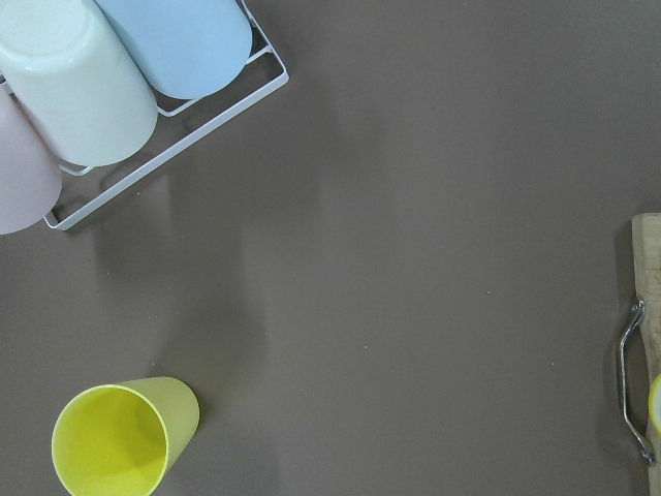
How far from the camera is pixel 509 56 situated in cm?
37.2

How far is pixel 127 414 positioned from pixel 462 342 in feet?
0.842

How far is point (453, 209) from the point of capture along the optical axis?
366 mm

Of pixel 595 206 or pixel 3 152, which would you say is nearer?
pixel 3 152

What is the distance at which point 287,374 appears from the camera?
36.7cm

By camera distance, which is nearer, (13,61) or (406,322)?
(13,61)

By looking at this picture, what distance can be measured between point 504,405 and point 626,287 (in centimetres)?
12.4

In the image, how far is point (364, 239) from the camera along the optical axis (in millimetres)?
370

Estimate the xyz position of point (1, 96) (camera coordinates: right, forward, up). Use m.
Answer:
(-0.175, 0.254, 0.082)

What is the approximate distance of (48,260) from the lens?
39.0 centimetres

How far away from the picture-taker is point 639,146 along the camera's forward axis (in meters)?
0.358

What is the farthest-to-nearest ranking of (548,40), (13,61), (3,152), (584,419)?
1. (548,40)
2. (584,419)
3. (3,152)
4. (13,61)

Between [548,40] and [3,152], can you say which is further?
[548,40]

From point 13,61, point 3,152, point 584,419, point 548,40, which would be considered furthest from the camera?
point 548,40

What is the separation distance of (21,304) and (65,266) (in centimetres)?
4.8

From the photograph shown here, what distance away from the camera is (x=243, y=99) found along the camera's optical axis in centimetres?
37.8

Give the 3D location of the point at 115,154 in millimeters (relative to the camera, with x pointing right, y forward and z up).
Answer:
(-134, 299, 60)

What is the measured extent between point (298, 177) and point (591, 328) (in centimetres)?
24.6

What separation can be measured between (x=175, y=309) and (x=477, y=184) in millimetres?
254

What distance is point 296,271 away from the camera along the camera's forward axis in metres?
0.372

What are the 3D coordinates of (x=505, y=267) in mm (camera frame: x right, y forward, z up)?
(130, 359, -12)

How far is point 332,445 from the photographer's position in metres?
0.360

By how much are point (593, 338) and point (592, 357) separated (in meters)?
0.013
